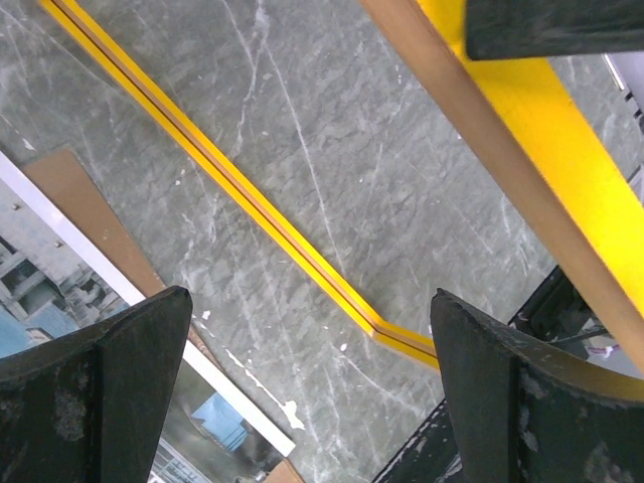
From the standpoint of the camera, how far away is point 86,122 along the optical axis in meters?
0.362

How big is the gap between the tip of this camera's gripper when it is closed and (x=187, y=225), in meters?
0.271

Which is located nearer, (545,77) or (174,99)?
(545,77)

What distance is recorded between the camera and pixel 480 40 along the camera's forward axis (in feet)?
0.250

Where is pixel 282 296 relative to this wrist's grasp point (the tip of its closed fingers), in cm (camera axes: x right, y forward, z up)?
(-3.4, 27.4, -3.5)

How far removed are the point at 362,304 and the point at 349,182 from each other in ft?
0.416

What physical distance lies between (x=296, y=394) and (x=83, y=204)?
26.0 centimetres

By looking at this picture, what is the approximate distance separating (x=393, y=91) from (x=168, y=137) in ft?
0.776

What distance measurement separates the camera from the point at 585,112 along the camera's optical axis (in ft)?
1.846

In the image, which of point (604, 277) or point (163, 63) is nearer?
point (604, 277)

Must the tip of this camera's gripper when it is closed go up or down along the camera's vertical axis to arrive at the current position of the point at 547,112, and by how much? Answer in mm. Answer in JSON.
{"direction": "up", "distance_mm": 47}

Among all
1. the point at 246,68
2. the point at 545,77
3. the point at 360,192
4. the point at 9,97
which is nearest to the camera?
the point at 545,77

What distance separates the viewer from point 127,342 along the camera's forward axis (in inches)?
4.05

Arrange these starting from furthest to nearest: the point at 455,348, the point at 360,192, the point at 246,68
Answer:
the point at 360,192 → the point at 246,68 → the point at 455,348

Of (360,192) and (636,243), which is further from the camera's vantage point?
(360,192)

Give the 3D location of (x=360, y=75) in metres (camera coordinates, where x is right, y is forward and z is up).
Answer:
(0.040, 0.449, 0.171)

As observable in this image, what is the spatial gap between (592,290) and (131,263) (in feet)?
1.142

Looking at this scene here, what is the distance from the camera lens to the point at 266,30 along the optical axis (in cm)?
41.5

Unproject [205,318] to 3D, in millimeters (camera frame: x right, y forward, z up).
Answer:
(-107, 399, -71)

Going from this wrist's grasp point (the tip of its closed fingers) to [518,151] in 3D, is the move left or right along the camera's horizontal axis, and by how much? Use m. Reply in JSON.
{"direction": "right", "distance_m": 0.049}

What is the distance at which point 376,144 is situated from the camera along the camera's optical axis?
1.498 ft

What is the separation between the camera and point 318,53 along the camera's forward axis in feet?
1.421

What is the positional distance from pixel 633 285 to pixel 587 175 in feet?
0.107

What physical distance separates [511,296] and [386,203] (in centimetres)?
20.2

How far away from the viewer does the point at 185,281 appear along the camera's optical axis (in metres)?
0.392

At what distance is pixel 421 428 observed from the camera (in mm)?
480

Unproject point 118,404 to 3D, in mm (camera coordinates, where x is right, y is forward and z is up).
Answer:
(-47, 99, -37)
